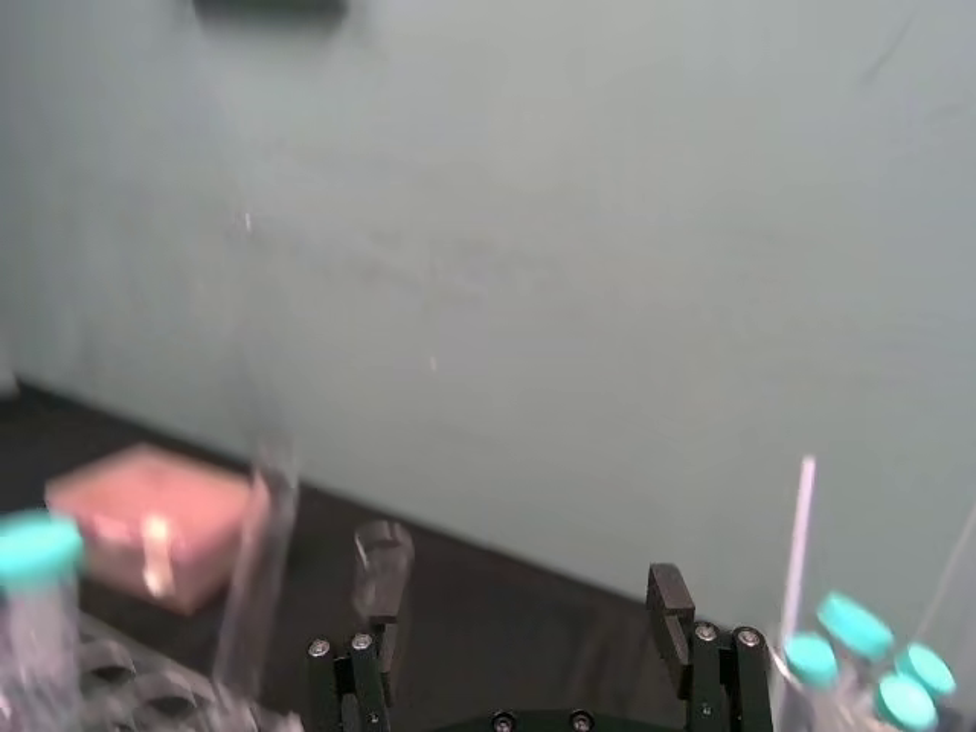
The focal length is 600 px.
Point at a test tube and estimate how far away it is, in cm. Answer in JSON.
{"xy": [241, 644], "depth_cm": 38.3}
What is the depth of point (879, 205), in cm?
61.2
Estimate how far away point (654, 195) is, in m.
0.684
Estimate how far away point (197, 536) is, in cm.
39.3
